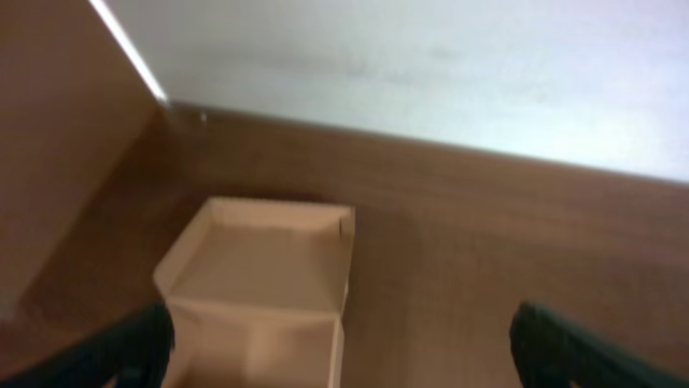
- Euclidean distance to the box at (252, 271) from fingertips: 43 cm.
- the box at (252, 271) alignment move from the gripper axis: 13 cm left, then 25 cm down.
